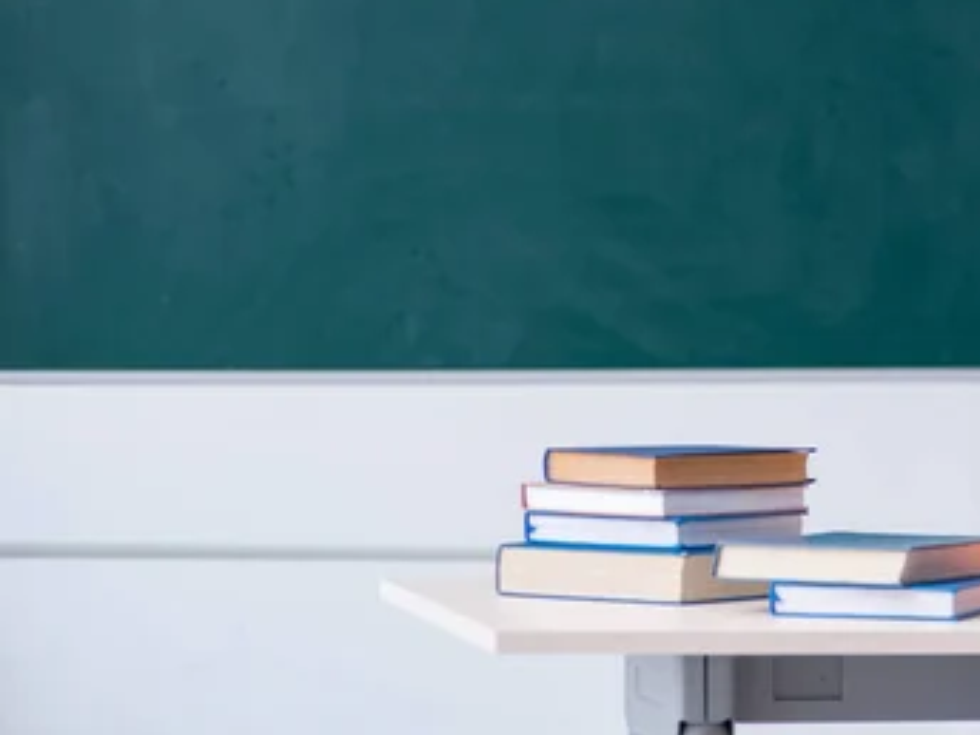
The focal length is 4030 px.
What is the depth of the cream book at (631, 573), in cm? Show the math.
Edge pixels: (495, 573), (767, 584)
True size: about 20.8 cm
Size in the image = sqrt((767 - 495)^2 + (584 - 573)^2) = 272 px
Depth = focal length * true size / size in the image = 4030 * 20.8 / 272 = 308.2 cm
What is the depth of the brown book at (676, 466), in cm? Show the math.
Edge pixels: (542, 466), (809, 466)
True size: about 21.0 cm
Size in the image = 809 - 542 = 267 px
Depth = focal length * true size / size in the image = 4030 * 21.0 / 267 = 317.0 cm
